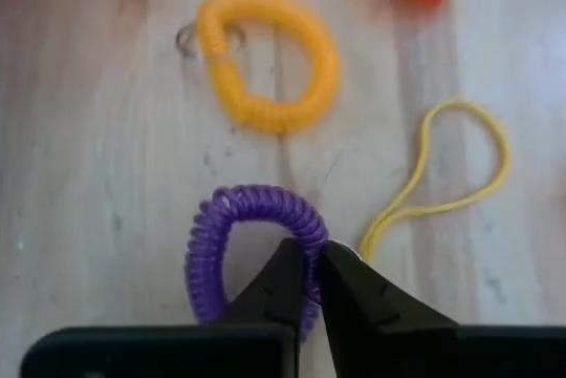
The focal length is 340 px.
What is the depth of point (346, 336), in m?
0.07
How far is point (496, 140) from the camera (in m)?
0.14
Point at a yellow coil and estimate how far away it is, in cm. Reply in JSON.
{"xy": [275, 117], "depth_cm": 13.1}
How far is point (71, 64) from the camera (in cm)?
13.2
